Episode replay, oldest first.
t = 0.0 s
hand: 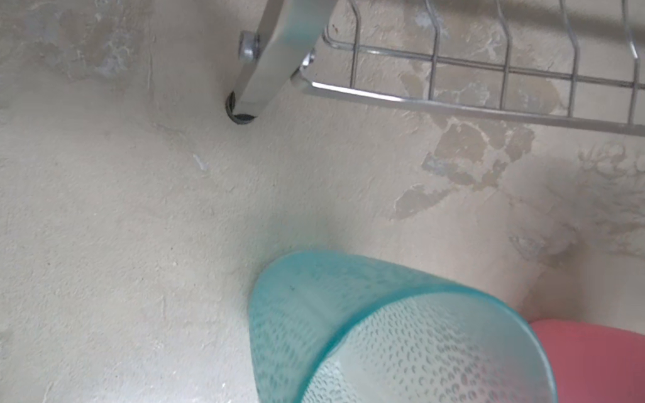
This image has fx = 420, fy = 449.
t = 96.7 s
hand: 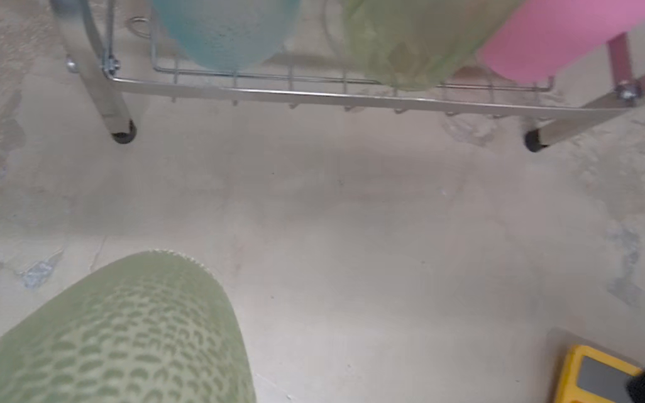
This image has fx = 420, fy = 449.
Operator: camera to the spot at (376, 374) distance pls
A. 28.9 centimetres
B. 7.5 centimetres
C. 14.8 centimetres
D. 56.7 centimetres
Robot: A. 28.9 centimetres
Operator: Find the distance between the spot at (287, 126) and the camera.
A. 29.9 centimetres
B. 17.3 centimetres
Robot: A. 29.9 centimetres
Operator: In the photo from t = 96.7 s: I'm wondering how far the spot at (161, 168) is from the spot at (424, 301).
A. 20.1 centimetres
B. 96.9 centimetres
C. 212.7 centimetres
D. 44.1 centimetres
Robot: A. 20.1 centimetres
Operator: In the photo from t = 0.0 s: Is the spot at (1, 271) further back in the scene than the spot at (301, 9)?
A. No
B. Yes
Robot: B. Yes
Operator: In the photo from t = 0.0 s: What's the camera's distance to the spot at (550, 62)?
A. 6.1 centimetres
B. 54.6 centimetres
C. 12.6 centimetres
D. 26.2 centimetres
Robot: D. 26.2 centimetres
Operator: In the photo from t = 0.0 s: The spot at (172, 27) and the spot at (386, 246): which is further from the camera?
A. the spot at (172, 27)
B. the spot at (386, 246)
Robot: B. the spot at (386, 246)
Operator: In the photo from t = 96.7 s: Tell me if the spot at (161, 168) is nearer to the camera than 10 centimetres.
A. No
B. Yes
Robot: A. No
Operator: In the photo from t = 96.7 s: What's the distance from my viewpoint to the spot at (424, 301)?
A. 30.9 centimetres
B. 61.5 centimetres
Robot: A. 30.9 centimetres
